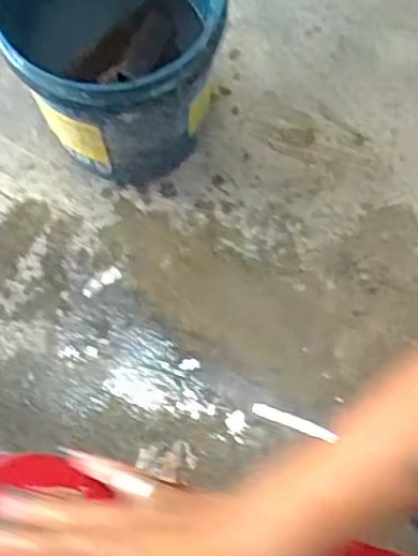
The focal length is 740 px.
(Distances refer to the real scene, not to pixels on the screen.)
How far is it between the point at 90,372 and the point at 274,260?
1.178 feet

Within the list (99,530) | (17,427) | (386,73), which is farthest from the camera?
(386,73)

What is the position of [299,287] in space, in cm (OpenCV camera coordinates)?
(15.2, 1.9, 124.6)

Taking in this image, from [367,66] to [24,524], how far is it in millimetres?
1164

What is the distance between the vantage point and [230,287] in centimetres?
124.8

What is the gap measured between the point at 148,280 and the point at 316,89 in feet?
1.520

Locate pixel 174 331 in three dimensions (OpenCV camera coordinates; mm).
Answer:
(-57, 91, 1229)

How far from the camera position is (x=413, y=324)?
1221mm

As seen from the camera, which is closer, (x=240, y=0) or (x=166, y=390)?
(x=166, y=390)

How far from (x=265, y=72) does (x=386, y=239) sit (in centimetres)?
37.8

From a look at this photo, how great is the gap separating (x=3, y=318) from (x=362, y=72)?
766mm

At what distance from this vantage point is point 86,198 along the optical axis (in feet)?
4.289

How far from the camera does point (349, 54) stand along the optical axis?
1401 millimetres

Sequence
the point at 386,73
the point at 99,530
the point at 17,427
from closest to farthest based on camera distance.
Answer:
the point at 99,530 < the point at 17,427 < the point at 386,73

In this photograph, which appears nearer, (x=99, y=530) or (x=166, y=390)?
(x=99, y=530)

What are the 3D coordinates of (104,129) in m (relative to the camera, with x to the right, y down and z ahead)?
(-0.152, -0.212, 1.130)

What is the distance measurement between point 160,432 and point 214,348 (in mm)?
165

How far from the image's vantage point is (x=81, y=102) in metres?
1.030

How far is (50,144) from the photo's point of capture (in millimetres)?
1343

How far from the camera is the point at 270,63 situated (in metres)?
1.399

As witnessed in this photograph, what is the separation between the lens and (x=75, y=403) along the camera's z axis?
1.179m

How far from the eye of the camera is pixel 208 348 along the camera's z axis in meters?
1.219

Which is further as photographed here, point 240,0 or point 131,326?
point 240,0
